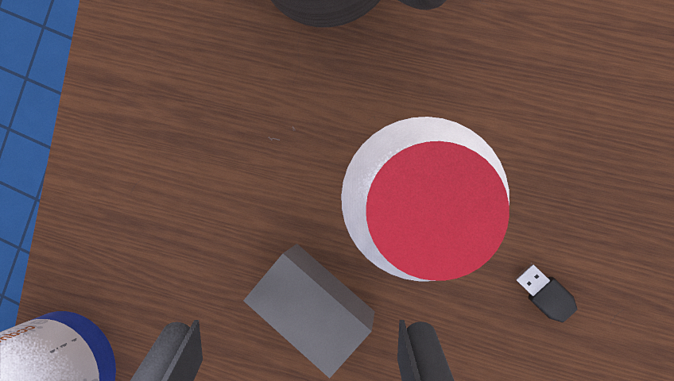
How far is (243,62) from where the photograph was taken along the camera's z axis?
246mm

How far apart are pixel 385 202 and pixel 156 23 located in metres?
0.221

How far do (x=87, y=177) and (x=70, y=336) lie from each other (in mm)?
93

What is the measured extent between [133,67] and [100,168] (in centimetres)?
6.4

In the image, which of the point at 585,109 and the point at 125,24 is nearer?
the point at 585,109

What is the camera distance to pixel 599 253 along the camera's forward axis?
0.223 metres

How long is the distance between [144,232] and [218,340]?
0.258ft

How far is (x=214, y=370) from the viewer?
0.836 feet

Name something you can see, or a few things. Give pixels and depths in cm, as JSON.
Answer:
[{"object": "block", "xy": [311, 309], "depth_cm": 21.3}, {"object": "plug", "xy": [547, 294], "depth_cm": 22.0}, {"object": "bottle", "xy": [426, 199], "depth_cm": 9.2}]

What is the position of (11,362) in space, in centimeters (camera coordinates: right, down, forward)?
(-15.8, 8.4, 20.8)

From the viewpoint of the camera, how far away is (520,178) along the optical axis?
0.745 feet

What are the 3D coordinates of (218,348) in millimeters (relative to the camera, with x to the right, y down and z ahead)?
(-70, 94, 254)

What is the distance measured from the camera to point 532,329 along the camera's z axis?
22.9 centimetres

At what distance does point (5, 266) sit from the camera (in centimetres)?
27.2

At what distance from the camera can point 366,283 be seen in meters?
0.240

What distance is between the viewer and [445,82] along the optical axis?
23.1 cm

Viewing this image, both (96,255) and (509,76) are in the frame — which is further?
(96,255)
